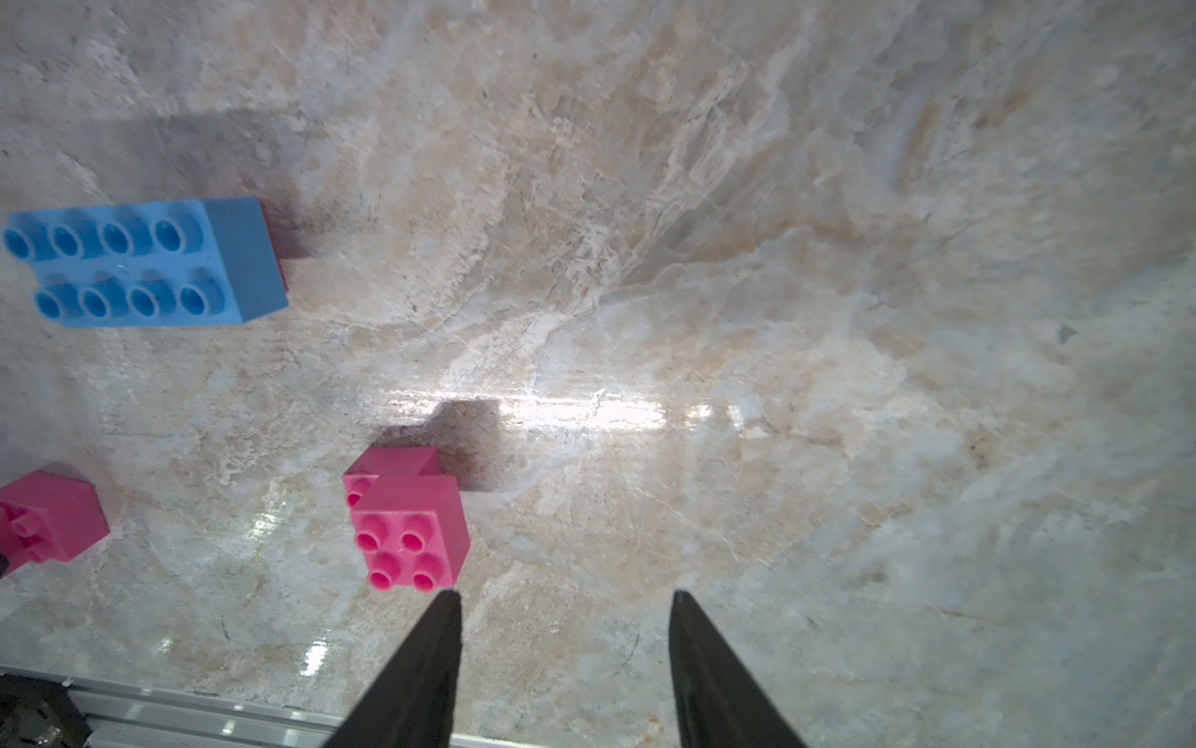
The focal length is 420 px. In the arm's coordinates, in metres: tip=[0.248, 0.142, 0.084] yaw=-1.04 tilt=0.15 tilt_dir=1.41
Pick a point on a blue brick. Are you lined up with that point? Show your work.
Blue brick: pixel (176, 263)
Where the gripper would land: (597, 440)
Offset right in the picture ~ -0.116 m
Offset up in the picture ~ 0.066 m
Picture right, in the arm's axes = (cos(yaw), sin(yaw)) = (cos(-1.04), sin(-1.04)) = (0.506, -0.862)
Picture up, in the arm's axes = (-sin(yaw), cos(yaw)) = (0.862, 0.506)
Move = offset right * picture right + offset up * picture up = -0.116 * (0.506, -0.862) + 0.066 * (0.862, 0.506) = (-0.002, 0.133) m
Goal = tip + move = (0.248, 0.142) + (-0.002, 0.133) = (0.246, 0.275) m
Distance to move = sqrt((-0.002)**2 + 0.133**2) = 0.133 m
Lined up (within 0.02 m)? 0.133 >= 0.02, so no
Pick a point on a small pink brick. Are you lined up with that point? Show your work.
Small pink brick: pixel (384, 460)
Where the gripper would land: (597, 440)
Offset right in the picture ~ -0.084 m
Offset up in the picture ~ -0.010 m
Picture right, in the arm's axes = (cos(yaw), sin(yaw)) = (cos(-1.04), sin(-1.04)) = (0.506, -0.862)
Picture up, in the arm's axes = (-sin(yaw), cos(yaw)) = (0.862, 0.506)
Move = offset right * picture right + offset up * picture up = -0.084 * (0.506, -0.862) + (-0.010) * (0.862, 0.506) = (-0.051, 0.067) m
Goal = tip + move = (0.248, 0.142) + (-0.051, 0.067) = (0.197, 0.209) m
Distance to move = sqrt((-0.051)**2 + 0.067**2) = 0.084 m
Lined up (within 0.02 m)? 0.084 >= 0.02, so no
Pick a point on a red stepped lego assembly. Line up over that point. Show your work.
Red stepped lego assembly: pixel (405, 502)
Where the gripper would land: (597, 440)
Offset right in the picture ~ -0.063 m
Offset up in the picture ~ -0.008 m
Picture right, in the arm's axes = (cos(yaw), sin(yaw)) = (cos(-1.04), sin(-1.04)) = (0.506, -0.862)
Picture up, in the arm's axes = (-sin(yaw), cos(yaw)) = (0.862, 0.506)
Move = offset right * picture right + offset up * picture up = -0.063 * (0.506, -0.862) + (-0.008) * (0.862, 0.506) = (-0.039, 0.050) m
Goal = tip + move = (0.248, 0.142) + (-0.039, 0.050) = (0.209, 0.192) m
Distance to move = sqrt((-0.039)**2 + 0.050**2) = 0.063 m
Already lined up (within 0.02 m)? 0.063 >= 0.02, so no
